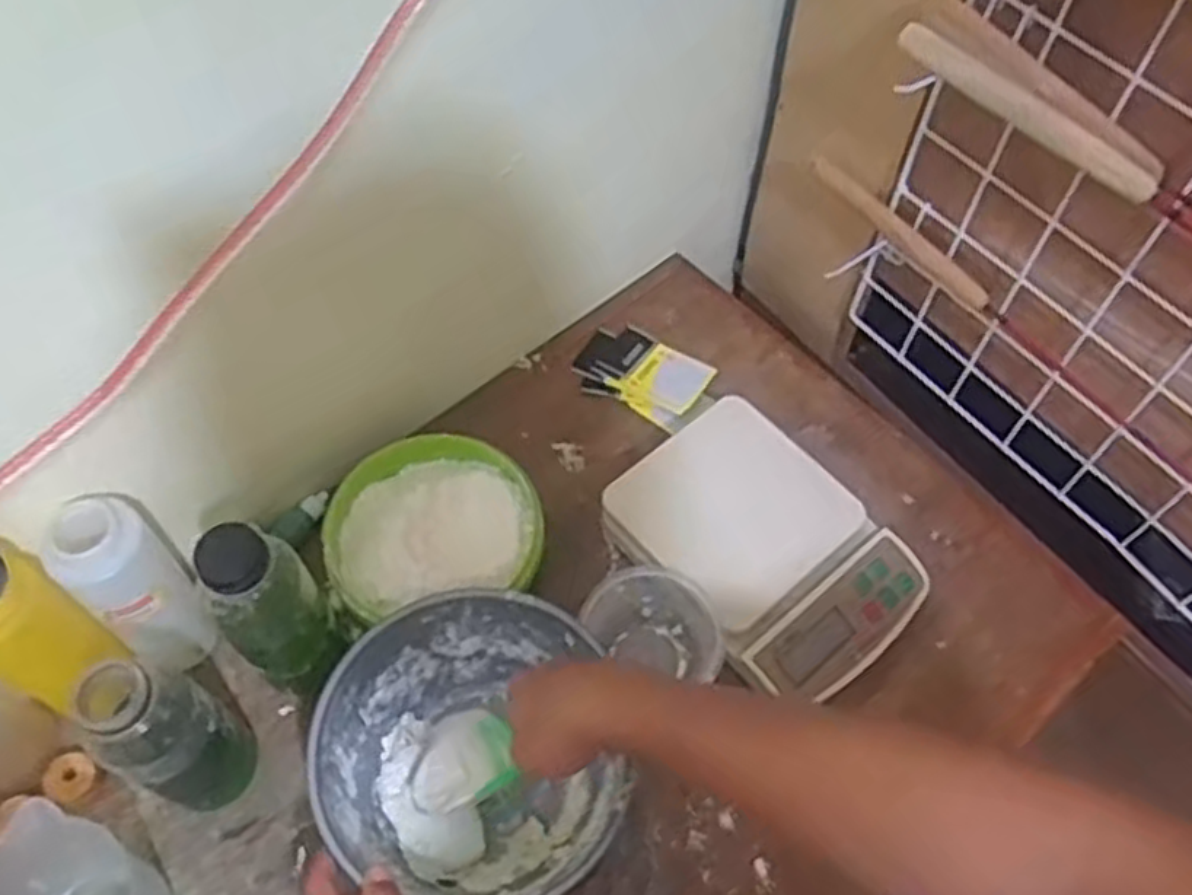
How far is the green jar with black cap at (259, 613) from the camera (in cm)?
64.9
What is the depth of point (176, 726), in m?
0.581
